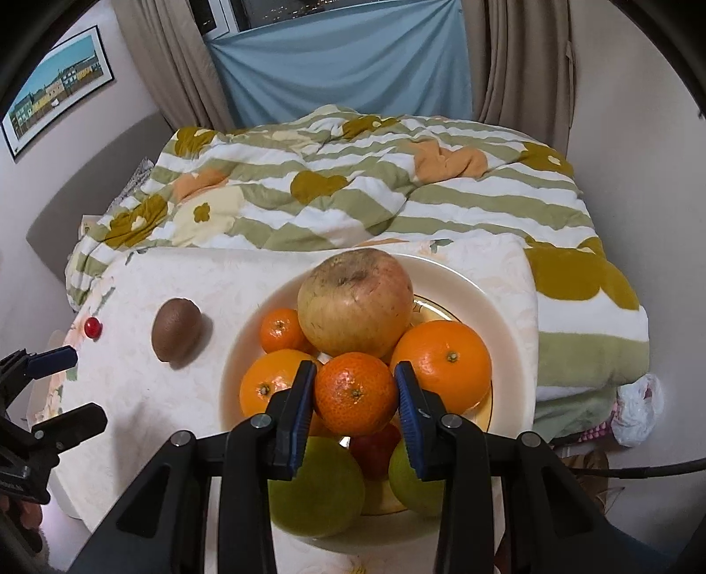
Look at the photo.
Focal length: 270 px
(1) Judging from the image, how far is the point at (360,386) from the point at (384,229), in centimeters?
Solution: 48.3 cm.
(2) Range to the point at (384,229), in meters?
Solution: 0.541 m.
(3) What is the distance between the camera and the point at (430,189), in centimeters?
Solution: 60.1 cm.
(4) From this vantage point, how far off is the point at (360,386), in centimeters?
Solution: 9.7 cm.
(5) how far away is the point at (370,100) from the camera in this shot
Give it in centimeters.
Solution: 107.5 cm.
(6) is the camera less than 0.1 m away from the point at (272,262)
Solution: No.
